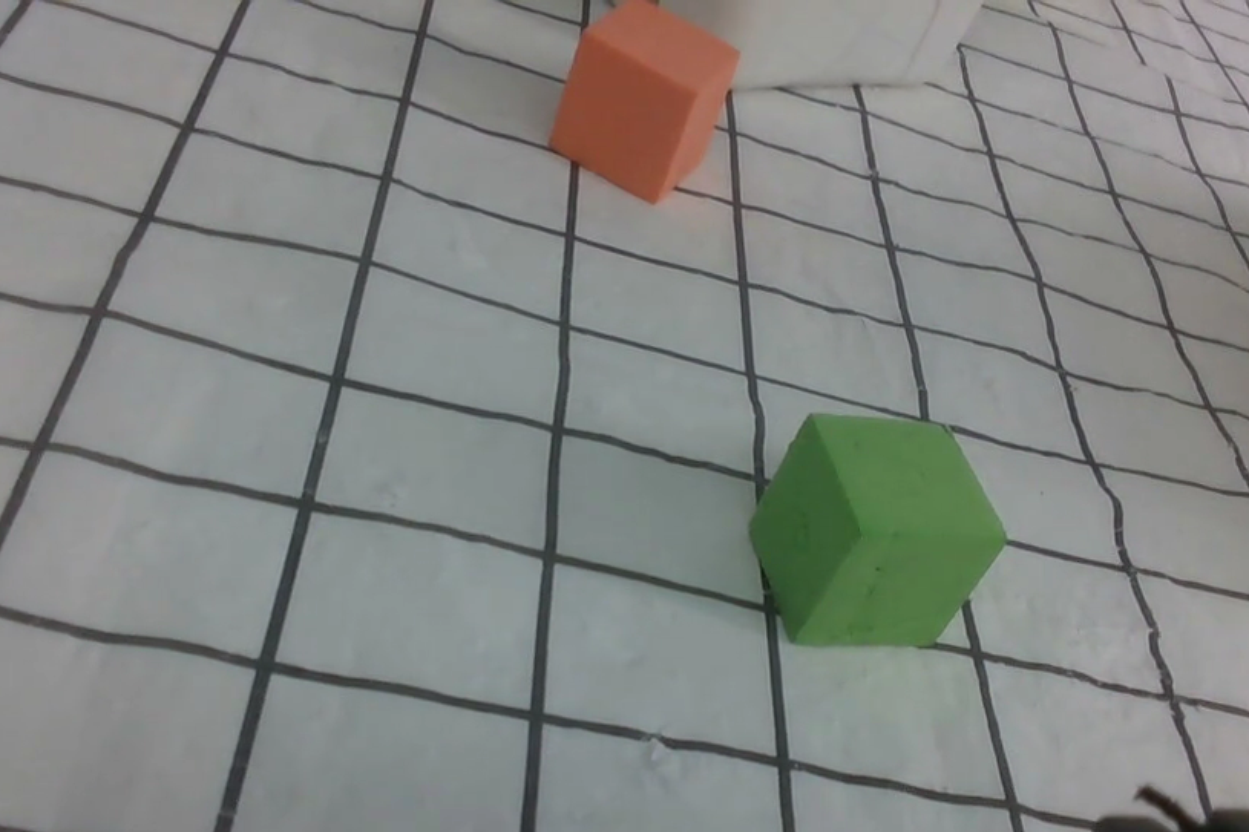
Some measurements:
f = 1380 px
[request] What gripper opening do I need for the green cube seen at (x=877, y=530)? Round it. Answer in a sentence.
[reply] The breadth of the green cube seen at (x=877, y=530) is about 6 centimeters.
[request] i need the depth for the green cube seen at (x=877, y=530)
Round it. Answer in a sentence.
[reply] The scene depth at the green cube seen at (x=877, y=530) is 27 centimeters.
